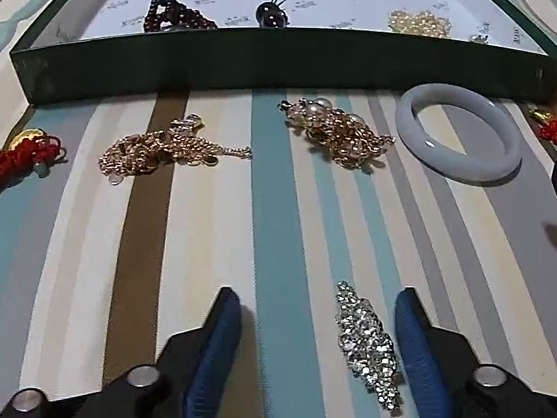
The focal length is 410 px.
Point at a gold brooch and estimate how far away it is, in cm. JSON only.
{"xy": [350, 142], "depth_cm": 17.9}
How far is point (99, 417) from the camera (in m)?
0.061
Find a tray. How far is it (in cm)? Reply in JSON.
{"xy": [86, 47], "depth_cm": 16.6}
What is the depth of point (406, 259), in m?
0.149
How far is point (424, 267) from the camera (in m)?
0.147
